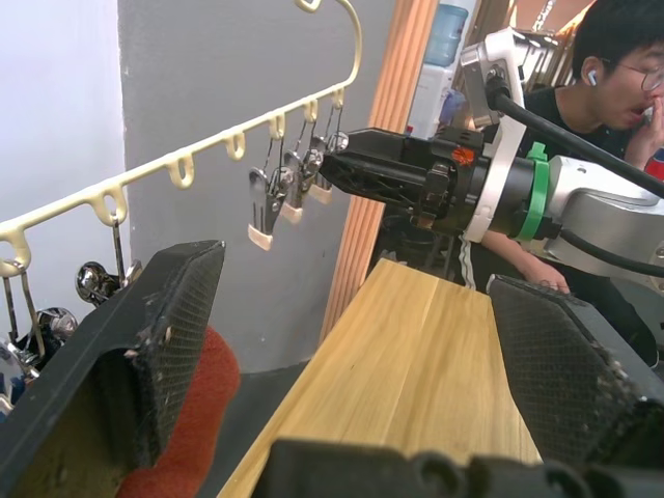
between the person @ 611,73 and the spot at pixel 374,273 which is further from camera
person @ 611,73
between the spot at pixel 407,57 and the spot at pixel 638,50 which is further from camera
spot at pixel 638,50
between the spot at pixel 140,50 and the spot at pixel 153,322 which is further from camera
spot at pixel 140,50
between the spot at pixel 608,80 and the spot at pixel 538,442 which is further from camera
spot at pixel 608,80
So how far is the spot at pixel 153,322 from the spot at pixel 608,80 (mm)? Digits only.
979
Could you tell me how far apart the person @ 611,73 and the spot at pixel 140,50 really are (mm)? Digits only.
848
